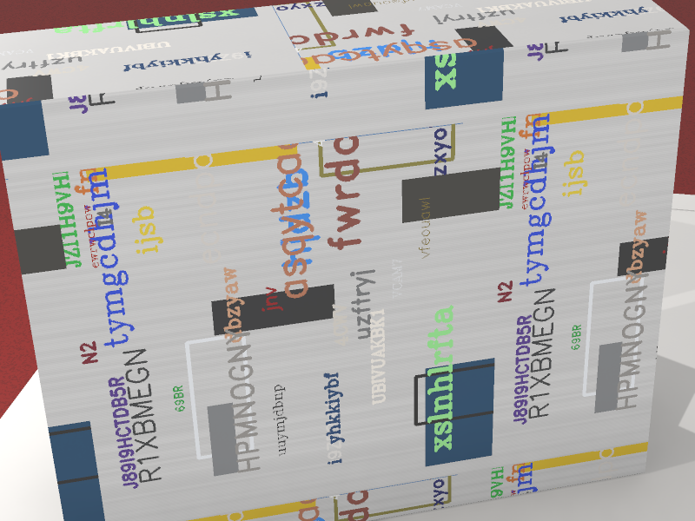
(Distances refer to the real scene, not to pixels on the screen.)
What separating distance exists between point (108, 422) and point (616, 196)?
0.172 metres

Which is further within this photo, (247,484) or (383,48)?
(247,484)

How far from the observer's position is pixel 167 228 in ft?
1.293

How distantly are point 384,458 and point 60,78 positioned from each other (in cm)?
16.5

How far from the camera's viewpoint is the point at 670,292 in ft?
1.931

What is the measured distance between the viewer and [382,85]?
0.387 m

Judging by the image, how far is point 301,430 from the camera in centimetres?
44.0

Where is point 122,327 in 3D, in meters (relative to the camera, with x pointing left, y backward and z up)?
(0.067, -0.407, -0.020)

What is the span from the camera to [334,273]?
414 millimetres

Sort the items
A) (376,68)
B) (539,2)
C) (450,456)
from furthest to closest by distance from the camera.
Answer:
(450,456) → (539,2) → (376,68)

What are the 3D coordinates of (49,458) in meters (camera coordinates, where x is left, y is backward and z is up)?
(0.109, -0.501, -0.073)

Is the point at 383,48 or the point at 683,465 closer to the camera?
the point at 383,48

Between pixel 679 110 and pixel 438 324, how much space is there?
0.324 ft

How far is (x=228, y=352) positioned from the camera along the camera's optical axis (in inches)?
16.51

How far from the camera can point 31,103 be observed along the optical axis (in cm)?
36.7

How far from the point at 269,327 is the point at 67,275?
6.4cm

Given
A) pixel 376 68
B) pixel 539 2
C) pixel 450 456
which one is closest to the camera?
pixel 376 68

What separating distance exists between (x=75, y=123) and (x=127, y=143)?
0.015 m

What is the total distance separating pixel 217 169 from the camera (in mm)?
389

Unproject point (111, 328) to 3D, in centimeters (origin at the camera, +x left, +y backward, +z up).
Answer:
(7.0, -40.6, -2.0)

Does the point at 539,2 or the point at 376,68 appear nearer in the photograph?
the point at 376,68

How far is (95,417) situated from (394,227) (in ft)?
0.356

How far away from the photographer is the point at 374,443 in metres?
0.449
